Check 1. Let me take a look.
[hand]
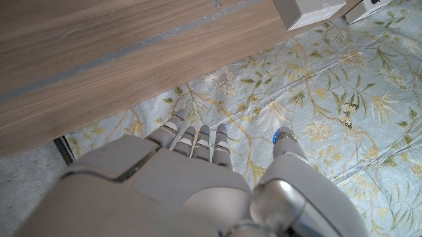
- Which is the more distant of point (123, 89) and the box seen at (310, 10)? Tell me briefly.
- Point (123, 89) is further.
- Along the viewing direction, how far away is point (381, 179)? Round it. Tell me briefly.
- 49 centimeters or so.
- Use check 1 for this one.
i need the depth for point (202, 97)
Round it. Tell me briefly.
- The depth is 52 centimeters.
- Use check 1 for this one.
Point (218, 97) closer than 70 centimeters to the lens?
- Yes
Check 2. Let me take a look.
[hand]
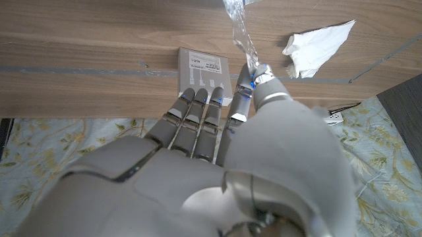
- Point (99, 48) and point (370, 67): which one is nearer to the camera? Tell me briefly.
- Pretty sure it's point (99, 48).
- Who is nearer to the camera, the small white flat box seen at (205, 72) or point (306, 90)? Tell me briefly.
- That's the small white flat box seen at (205, 72).
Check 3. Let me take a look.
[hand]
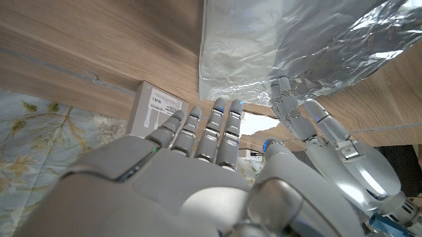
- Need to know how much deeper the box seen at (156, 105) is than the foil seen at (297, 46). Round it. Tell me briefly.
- About 13 centimeters.
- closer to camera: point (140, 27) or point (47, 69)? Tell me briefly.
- I'd say point (140, 27).
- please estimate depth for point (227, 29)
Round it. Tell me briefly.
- Estimated at 16 centimeters.
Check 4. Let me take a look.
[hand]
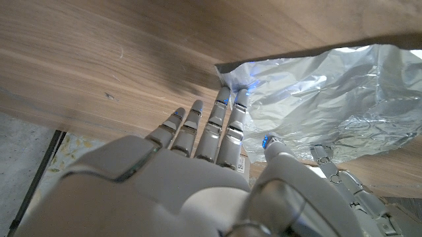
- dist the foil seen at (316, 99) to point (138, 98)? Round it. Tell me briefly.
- approx 26 centimeters
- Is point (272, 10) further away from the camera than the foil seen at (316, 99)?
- No
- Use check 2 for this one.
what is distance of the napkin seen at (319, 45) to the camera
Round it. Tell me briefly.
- 31 centimeters, roughly.
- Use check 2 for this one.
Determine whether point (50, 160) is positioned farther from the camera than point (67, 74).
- Yes
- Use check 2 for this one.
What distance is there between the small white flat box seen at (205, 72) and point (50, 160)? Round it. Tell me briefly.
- I'd say 61 centimeters.
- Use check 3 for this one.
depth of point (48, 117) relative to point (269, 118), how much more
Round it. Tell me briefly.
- 7 centimeters.
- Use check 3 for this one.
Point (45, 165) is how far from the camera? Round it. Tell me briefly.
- I'd say 41 centimeters.
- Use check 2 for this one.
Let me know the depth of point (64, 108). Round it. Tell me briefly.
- The camera is 47 centimeters from point (64, 108).
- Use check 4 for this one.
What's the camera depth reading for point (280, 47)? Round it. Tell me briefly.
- Its depth is about 12 centimeters.
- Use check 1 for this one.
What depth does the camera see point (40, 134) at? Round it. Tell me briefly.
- I'd estimate 40 centimeters.
